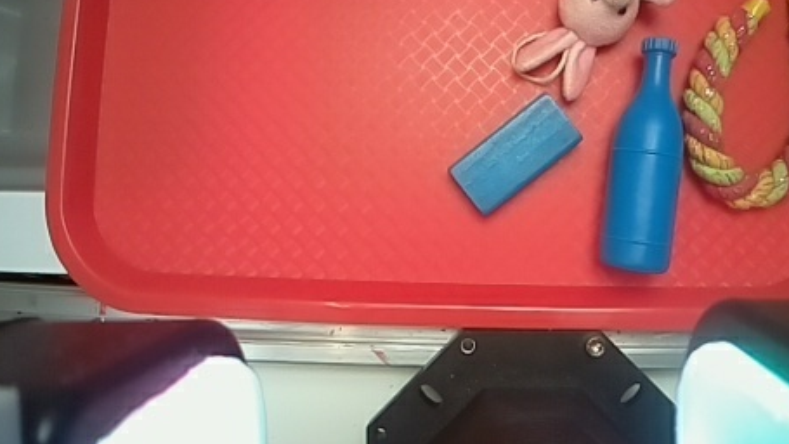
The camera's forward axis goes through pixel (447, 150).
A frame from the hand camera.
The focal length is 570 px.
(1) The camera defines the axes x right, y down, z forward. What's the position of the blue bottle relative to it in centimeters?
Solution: 9.1, 0.4, 26.3
